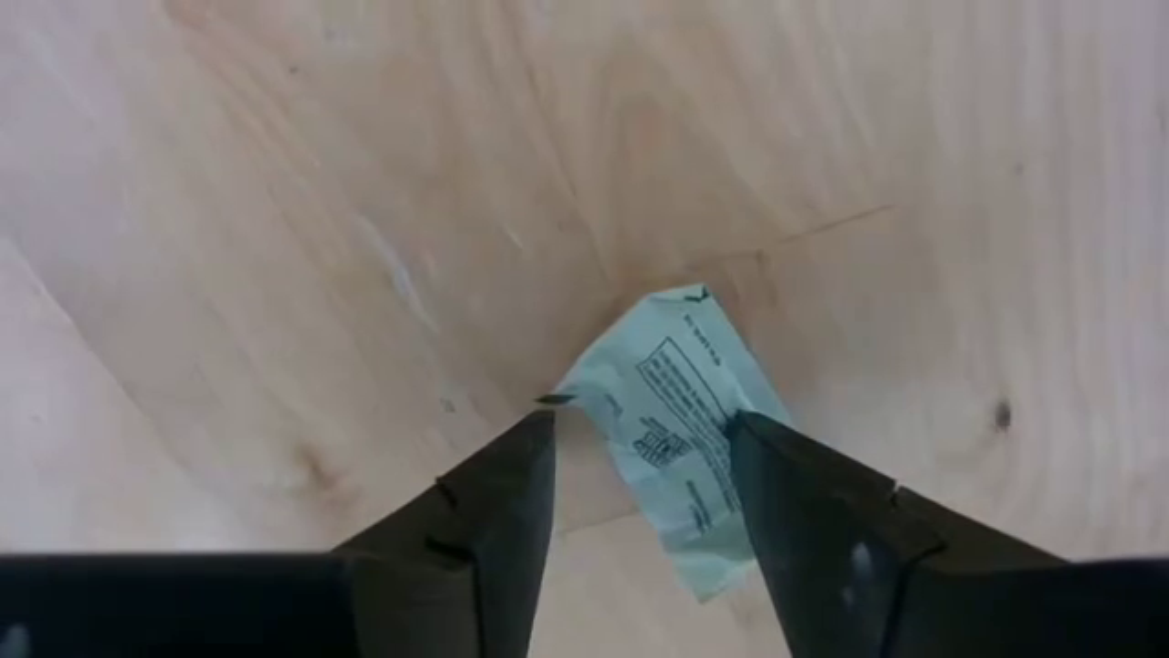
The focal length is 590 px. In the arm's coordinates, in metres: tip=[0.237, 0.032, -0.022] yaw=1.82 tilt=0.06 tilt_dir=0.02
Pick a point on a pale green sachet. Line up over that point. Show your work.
Pale green sachet: at (691, 448)
Spot straight below the gripper: (646, 433)
Gap right in the image ≈ 0.007 m
Gap up in the image ≈ 0.001 m
Image right, in the arm's axes = (cos(yaw), sin(yaw)) = (cos(1.82), sin(1.82)) = (-0.247, 0.969)
Image up, in the arm's axes = (-sin(yaw), cos(yaw)) = (-0.969, -0.247)
Move = gap right * image right + gap up * image up = 0.007 * (-0.247, 0.969) + 0.001 * (-0.969, -0.247) = (-0.003, 0.007) m
Goal = tip + move = (0.237, 0.032) + (-0.003, 0.007) = (0.234, 0.039) m
Length of the move = sqrt((-0.003)^2 + 0.007^2) = 0.008 m
Lined up already (within 0.02 m)? 0.008 < 0.02, so yes
